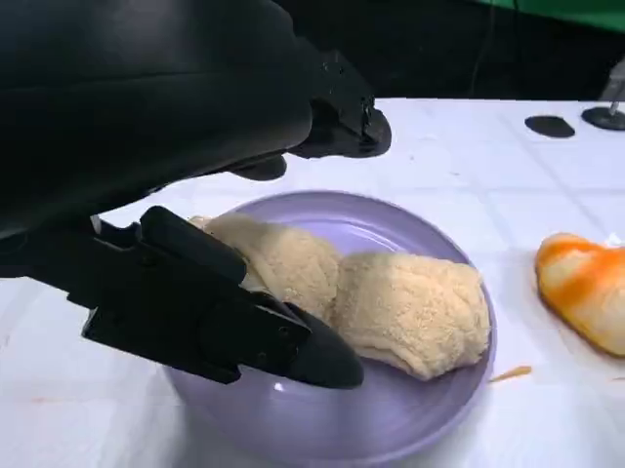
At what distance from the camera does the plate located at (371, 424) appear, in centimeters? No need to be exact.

About 19 cm.

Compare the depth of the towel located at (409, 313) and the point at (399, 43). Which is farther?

The point at (399, 43) sits farther back.

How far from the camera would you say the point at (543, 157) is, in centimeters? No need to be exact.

Estimated at 41 cm.

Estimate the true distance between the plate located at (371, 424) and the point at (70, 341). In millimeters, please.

Straight line: 182 mm.

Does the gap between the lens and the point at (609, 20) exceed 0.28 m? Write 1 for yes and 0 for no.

1

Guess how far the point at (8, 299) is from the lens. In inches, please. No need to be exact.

That's 10 in.

